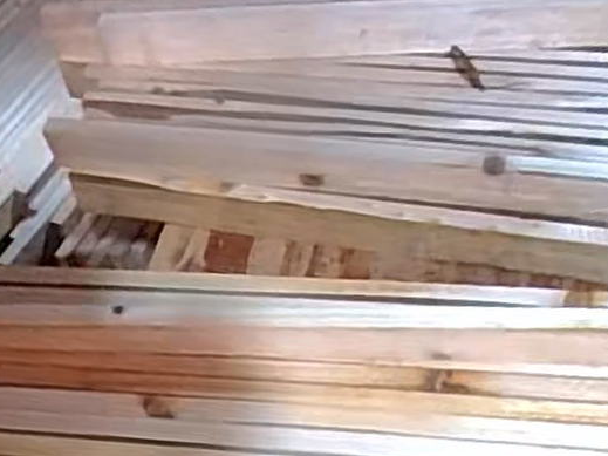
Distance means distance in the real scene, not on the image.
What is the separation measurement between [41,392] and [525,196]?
336mm

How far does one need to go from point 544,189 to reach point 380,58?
6.07 inches

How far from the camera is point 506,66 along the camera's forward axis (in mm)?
634

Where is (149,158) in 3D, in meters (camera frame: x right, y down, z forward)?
(-0.111, -0.050, 0.626)

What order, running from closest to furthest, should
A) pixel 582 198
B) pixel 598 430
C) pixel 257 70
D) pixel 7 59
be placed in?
pixel 598 430
pixel 582 198
pixel 257 70
pixel 7 59

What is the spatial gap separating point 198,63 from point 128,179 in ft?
0.330

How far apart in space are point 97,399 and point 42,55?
689 mm

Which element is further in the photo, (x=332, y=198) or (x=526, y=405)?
(x=332, y=198)

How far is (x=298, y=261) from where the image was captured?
0.643m

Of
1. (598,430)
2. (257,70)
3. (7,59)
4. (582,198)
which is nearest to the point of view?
(598,430)

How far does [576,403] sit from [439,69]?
0.257m

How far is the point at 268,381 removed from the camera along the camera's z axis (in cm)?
53.3

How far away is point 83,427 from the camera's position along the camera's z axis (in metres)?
0.518

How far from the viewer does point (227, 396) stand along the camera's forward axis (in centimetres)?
52.8

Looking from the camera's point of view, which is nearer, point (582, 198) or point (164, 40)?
point (582, 198)

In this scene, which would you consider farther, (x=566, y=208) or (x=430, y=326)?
(x=566, y=208)

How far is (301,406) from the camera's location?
1.707 feet

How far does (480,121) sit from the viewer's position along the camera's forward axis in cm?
60.5

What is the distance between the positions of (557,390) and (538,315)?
5.1 centimetres

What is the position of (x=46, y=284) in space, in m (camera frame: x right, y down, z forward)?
(-0.173, 0.038, 0.584)

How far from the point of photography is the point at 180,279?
0.579m

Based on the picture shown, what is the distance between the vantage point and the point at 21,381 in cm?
54.4

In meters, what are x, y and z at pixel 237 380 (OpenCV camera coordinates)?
(-0.041, 0.093, 0.535)
